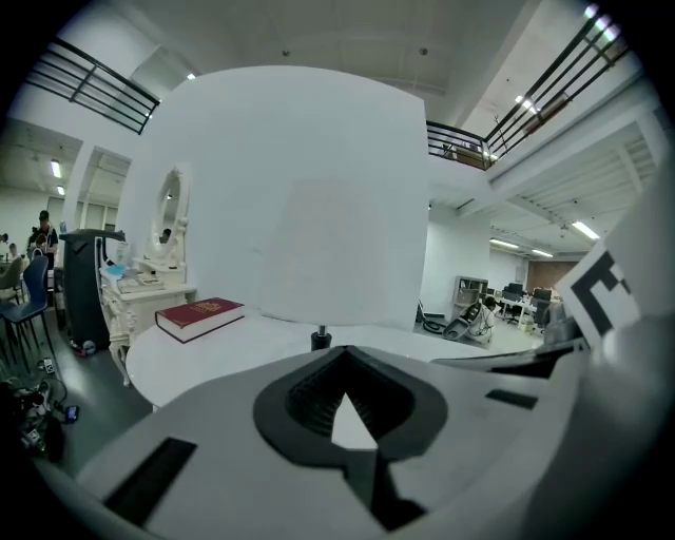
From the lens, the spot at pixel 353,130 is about 647 mm away.
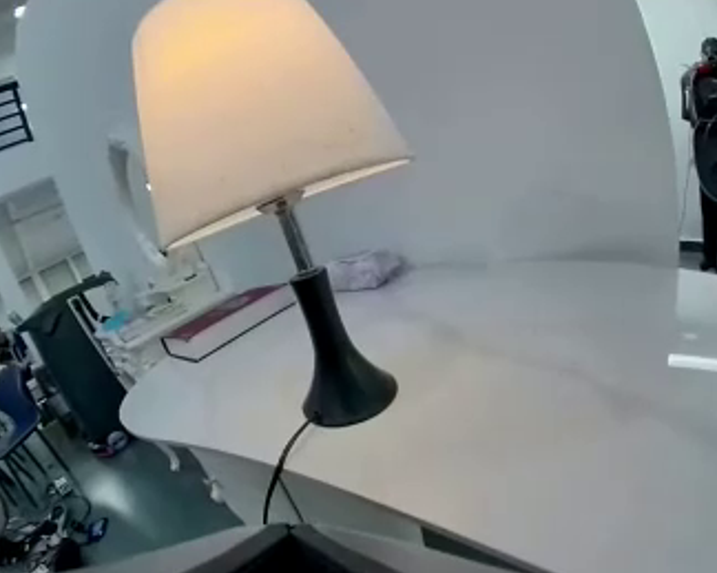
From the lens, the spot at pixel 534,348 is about 335 mm away.
